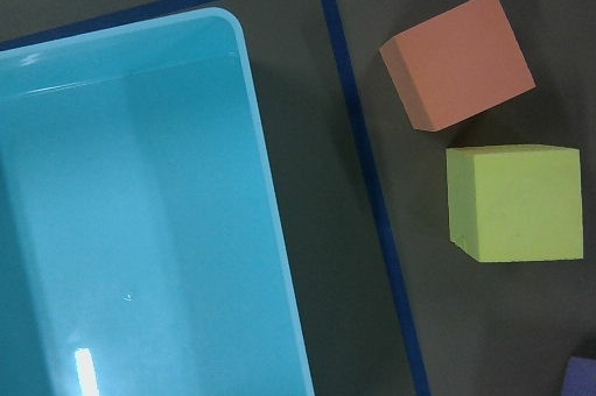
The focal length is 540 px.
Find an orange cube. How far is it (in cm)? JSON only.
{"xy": [455, 65], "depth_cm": 30.9}
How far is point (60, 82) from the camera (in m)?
0.36
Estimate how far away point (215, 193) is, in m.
0.37
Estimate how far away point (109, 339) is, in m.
0.38
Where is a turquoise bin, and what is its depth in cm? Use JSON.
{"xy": [92, 267], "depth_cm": 37.9}
